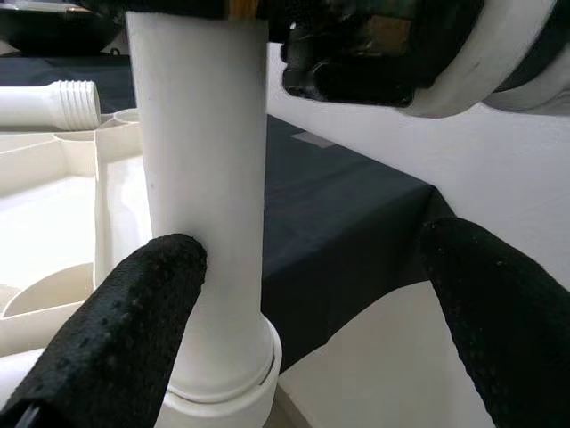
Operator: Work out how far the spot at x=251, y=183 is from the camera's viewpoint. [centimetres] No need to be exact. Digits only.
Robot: 10
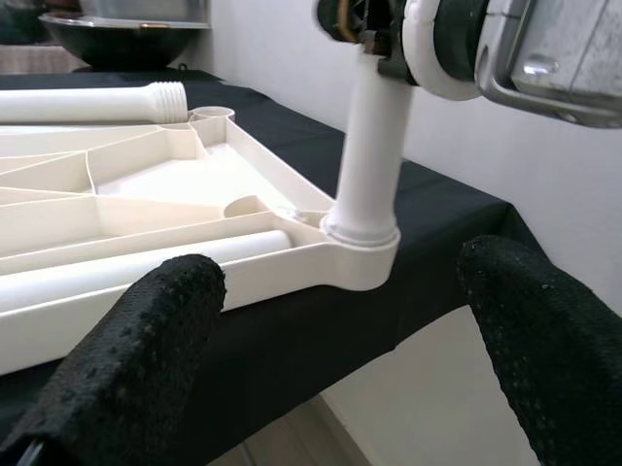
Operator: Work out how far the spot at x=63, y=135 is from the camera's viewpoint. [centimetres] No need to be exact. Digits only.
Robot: 40
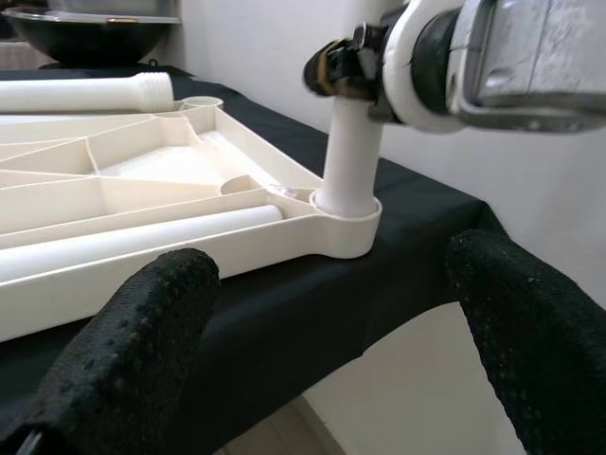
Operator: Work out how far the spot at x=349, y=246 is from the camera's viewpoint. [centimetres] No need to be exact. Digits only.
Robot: 29
